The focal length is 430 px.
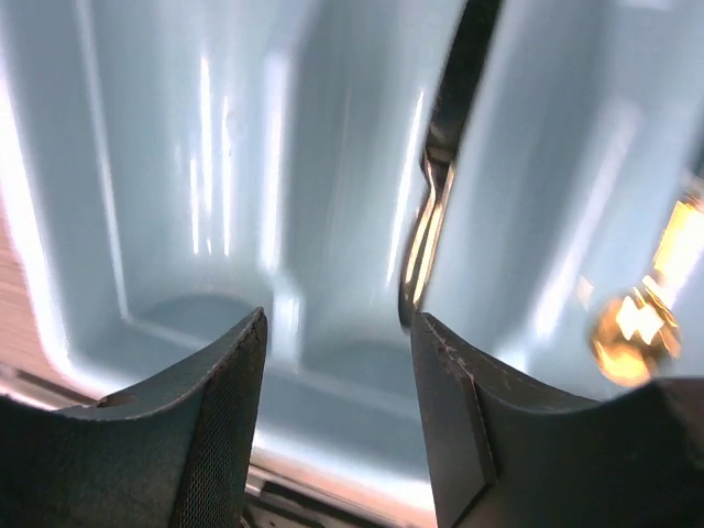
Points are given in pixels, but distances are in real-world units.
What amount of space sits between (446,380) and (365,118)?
168 millimetres

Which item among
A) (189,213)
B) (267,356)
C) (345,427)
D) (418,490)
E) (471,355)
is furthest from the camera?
(189,213)

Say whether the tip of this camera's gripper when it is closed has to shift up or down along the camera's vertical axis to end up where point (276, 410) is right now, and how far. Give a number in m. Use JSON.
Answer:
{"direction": "down", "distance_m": 0.063}

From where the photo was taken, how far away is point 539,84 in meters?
0.20

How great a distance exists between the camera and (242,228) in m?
0.28

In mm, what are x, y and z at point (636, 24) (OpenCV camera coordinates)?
(120, -102, 181)

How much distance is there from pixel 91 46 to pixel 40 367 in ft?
1.13

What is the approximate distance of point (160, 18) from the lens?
0.23m

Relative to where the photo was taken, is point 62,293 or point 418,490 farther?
point 62,293

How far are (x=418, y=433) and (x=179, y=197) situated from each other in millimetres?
207

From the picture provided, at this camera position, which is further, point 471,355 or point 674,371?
point 674,371

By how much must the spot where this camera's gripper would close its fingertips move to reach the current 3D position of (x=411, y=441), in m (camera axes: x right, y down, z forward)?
(0.035, 0.077, 0.084)

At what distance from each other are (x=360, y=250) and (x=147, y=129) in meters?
0.15

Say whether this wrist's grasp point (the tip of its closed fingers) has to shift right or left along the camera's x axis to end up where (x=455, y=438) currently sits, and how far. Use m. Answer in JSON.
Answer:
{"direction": "right", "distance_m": 0.025}

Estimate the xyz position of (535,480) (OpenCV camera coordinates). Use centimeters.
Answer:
(2.5, 3.0, 6.0)

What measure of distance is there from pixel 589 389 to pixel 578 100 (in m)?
0.17

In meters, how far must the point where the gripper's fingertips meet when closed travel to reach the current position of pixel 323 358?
0.12

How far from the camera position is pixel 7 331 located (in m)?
0.41

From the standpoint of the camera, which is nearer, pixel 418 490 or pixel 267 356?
pixel 418 490

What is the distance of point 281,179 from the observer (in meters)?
0.19

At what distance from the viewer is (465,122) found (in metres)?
0.22

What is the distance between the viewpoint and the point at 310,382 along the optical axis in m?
0.26

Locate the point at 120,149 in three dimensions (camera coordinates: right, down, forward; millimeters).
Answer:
(-133, -67, 245)

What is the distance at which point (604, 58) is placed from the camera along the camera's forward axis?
190mm

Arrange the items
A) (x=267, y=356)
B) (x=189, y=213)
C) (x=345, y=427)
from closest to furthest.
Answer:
1. (x=345, y=427)
2. (x=267, y=356)
3. (x=189, y=213)

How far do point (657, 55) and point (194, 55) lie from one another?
0.751 feet

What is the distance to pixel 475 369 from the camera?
0.305 ft
